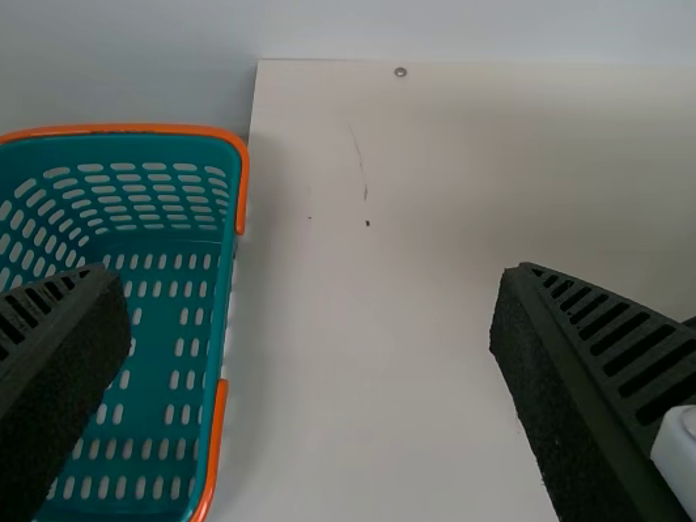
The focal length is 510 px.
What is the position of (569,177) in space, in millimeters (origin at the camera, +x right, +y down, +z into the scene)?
(233, -88, 531)

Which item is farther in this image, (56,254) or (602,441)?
(56,254)

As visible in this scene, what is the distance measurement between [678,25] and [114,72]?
664 mm

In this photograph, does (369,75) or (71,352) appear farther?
(369,75)

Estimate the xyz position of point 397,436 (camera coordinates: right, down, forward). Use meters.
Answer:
(0.040, 0.141, 0.420)

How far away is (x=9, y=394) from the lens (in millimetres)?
76

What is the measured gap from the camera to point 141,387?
55.2cm

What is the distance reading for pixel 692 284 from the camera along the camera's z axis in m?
0.481

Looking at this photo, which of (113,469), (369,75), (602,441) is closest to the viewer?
(602,441)

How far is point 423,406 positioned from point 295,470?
0.377 ft

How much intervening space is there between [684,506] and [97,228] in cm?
65.6

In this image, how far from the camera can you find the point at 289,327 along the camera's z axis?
18.04 inches

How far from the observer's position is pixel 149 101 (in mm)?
658

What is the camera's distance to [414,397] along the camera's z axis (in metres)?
0.434

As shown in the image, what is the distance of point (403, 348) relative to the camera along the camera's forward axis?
1.481 ft

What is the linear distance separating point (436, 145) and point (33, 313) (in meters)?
0.496

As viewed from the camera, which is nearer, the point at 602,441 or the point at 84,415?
the point at 602,441

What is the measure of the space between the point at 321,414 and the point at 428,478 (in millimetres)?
98

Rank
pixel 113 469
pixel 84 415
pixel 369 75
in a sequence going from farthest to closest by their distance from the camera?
pixel 369 75 > pixel 113 469 > pixel 84 415

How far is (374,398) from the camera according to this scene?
433 mm

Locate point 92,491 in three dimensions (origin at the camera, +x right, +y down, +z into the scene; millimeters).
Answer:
(-240, 216, 487)

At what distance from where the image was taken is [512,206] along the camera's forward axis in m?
0.515

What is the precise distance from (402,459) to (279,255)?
20.9 centimetres
